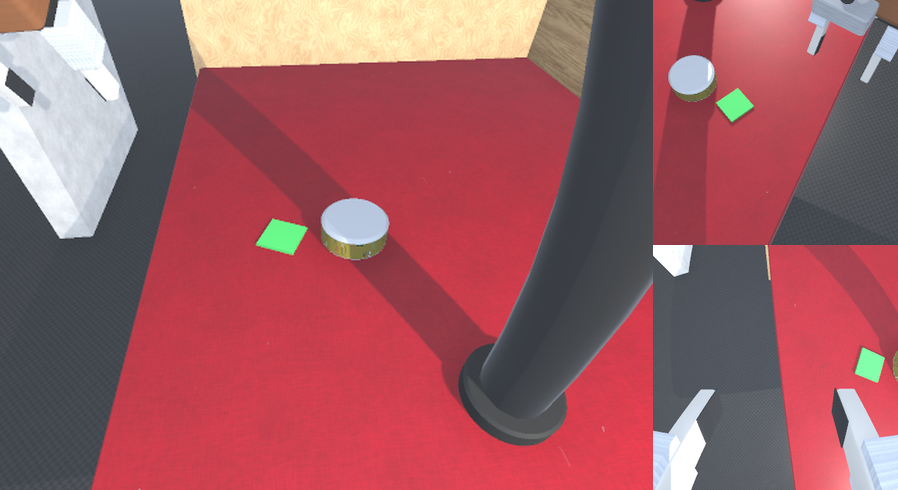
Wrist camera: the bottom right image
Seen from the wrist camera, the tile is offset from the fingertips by 5.9 inches right.
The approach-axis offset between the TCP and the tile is 8.1 inches.
